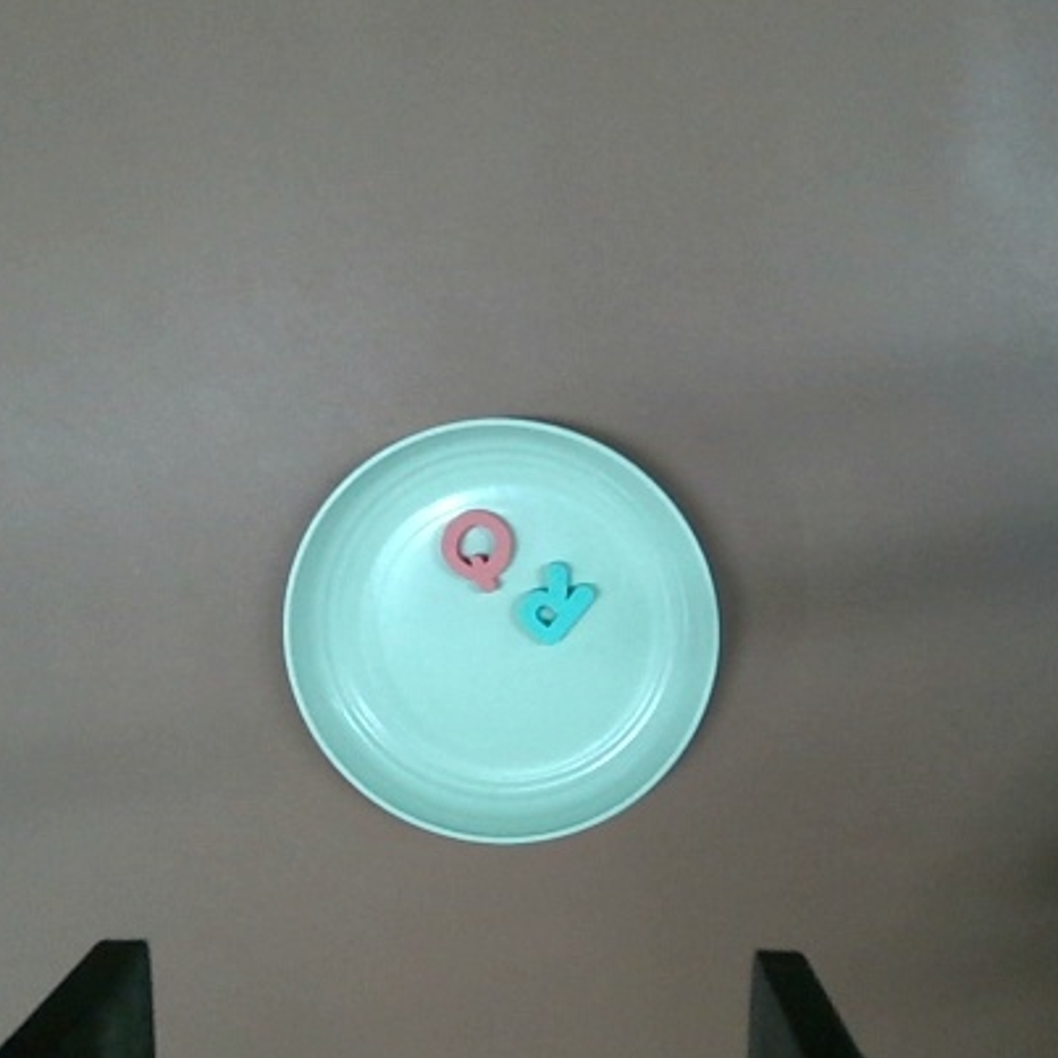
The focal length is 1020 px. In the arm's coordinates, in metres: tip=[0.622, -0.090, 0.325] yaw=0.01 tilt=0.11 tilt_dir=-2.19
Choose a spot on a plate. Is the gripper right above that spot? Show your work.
Plate: pixel (500, 618)
Where the gripper would land: (538, 628)
Gap right in the picture: about -0.018 m
Gap up in the picture: about 0.004 m
Picture right, in the arm's axes = (cos(yaw), sin(yaw)) = (cos(0.01), sin(0.01)) = (1.000, 0.010)
Picture up, in the arm's axes = (-sin(yaw), cos(yaw)) = (-0.010, 1.000)
Move = gap right * picture right + gap up * picture up = -0.018 * (1.000, 0.010) + 0.004 * (-0.010, 1.000) = (-0.018, 0.004) m
New position = tip + move = (0.622, -0.090) + (-0.018, 0.004) = (0.604, -0.086) m
Length of the move = sqrt((-0.018)^2 + 0.004^2) = 0.018 m
Lined up (within 0.02 m)? 0.018 < 0.02, so yes
